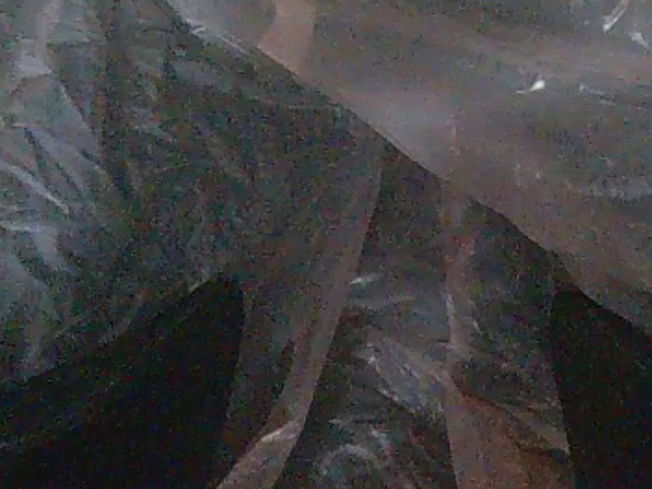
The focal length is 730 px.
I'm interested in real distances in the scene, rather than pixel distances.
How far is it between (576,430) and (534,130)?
53 millimetres

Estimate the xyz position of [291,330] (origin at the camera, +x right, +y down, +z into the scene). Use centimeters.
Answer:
(-0.6, 1.7, 14.5)

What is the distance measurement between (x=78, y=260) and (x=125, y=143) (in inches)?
0.92

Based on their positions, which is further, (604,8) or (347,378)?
(347,378)

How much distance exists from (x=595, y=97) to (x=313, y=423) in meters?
0.081

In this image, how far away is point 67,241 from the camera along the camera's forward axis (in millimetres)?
139

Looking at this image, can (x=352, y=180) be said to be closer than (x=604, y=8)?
No

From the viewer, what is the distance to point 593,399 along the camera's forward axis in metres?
0.113

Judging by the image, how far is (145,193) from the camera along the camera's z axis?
5.55 inches

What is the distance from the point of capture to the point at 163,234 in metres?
0.143

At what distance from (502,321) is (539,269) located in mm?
12

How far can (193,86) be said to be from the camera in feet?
0.460

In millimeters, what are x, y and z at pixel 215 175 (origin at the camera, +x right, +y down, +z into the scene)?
(-21, -13, 143)

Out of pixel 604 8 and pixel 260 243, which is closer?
pixel 604 8

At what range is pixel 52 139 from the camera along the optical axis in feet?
0.453

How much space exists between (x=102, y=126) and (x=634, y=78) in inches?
3.81

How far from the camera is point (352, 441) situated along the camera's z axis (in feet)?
0.471

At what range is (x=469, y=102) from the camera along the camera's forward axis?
5.00 inches

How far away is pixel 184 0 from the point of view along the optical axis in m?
0.137

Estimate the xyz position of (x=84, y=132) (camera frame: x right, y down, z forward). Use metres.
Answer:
(-0.044, -0.021, 0.139)

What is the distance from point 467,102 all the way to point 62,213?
77mm
